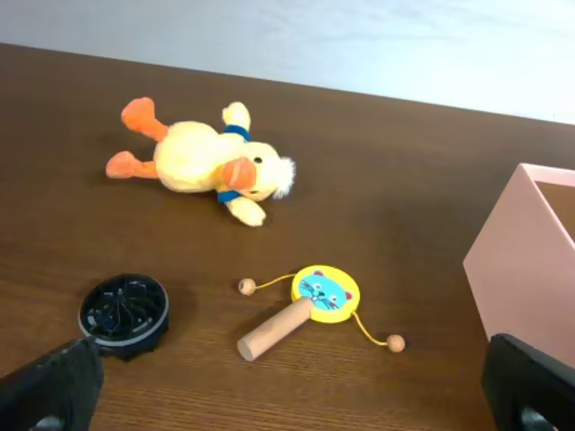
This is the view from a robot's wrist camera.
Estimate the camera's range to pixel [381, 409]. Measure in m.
0.238 m
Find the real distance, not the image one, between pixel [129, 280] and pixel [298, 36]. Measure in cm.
42.8 cm
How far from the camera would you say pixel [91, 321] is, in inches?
9.3 in
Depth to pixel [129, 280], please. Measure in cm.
26.3 cm
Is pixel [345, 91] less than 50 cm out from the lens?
No
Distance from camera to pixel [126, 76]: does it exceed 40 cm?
Yes
